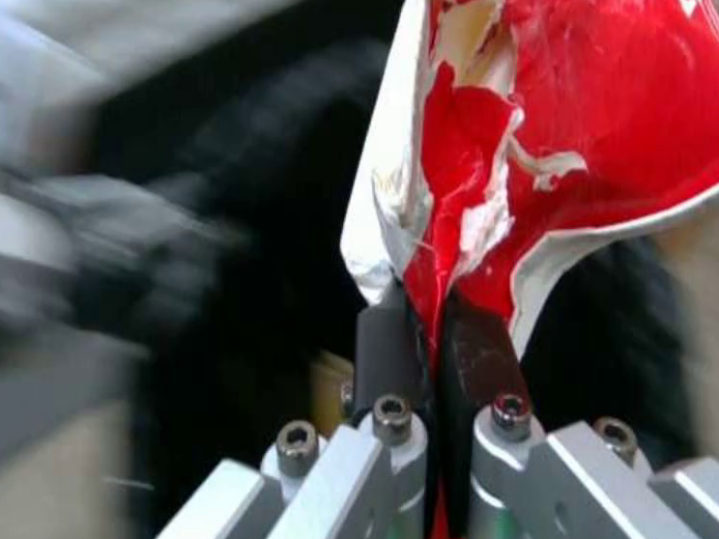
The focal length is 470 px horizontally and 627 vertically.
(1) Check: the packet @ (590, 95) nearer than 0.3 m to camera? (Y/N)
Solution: Y.
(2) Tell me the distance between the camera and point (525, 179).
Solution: Point (525, 179) sits about 0.127 m away.
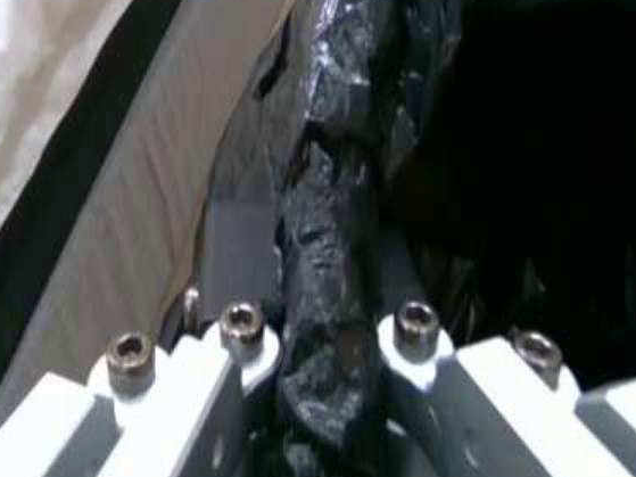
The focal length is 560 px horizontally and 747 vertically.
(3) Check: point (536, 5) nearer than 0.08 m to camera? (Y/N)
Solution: N.
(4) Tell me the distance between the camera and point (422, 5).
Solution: Point (422, 5) sits about 0.129 m away.
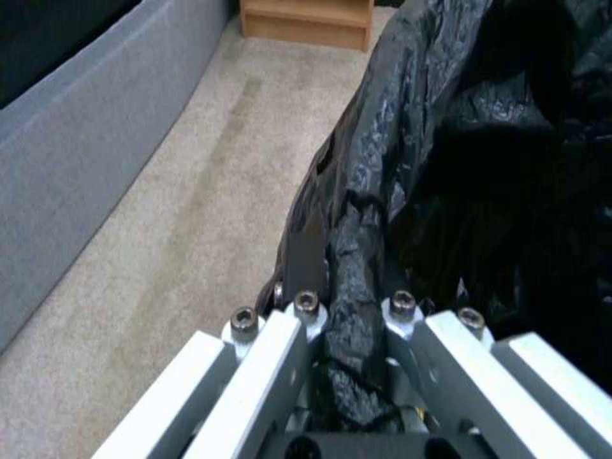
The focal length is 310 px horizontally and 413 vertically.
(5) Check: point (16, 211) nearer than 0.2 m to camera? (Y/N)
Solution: N.
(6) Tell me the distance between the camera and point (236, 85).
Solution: Point (236, 85) sits about 0.825 m away.
